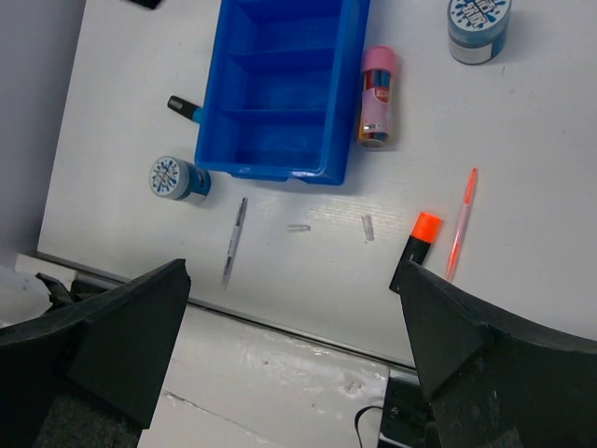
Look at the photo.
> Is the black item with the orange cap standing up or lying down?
It is lying down on the table.
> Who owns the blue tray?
The photo can't tell me who owns it.
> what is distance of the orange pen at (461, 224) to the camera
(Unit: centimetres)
43.5 cm
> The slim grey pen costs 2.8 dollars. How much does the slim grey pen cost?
2.8 dollars
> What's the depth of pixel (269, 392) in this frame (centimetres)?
51.7 cm
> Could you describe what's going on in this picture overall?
A white tabletop is seen from above, with the dark jaws of a gripper reaching in from the bottom. A blue tray with compartments sits on the table, surrounded by pens, a pink-capped tube, small round containers and a few other little items.
